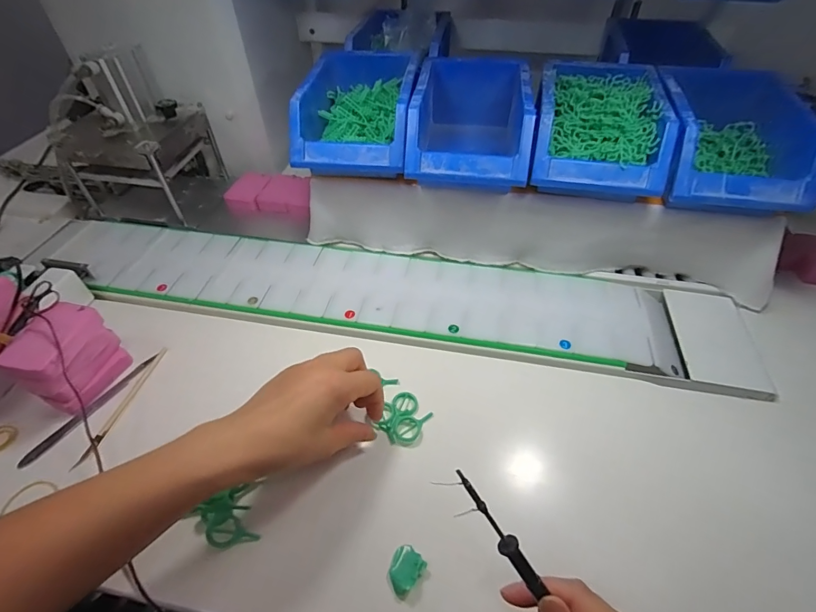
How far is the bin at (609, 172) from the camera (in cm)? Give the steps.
Edge pixels: (537, 130), (678, 130)
Actual size ≈ 15.2 cm
Size in the image = 678 − 537 = 141 px
Focal length ≈ 410 px
Distance = focal length × actual size / size in the image = 410 × 15.2 / 141 = 44.2 cm
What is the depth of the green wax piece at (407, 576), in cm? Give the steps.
Edge pixels: (421, 554), (393, 591)
Actual size ≈ 3.3 cm
Size in the image = √((421 − 393)² + (591 − 554)²) = 46 px
Distance = focal length × actual size / size in the image = 410 × 3.3 / 46 = 29.4 cm
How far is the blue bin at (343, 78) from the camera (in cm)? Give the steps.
Edge pixels: (288, 114), (407, 114)
Actual size ≈ 13.8 cm
Size in the image = 407 − 288 = 119 px
Distance = focal length × actual size / size in the image = 410 × 13.8 / 119 = 47.5 cm
